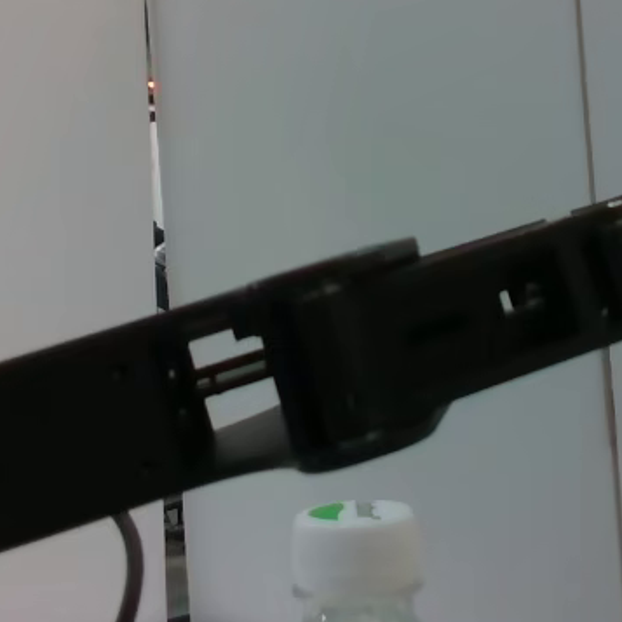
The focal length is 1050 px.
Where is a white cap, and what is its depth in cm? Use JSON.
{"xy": [358, 539], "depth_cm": 25.3}
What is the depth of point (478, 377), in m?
0.118
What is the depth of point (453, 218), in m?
0.578
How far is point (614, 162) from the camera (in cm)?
49.9
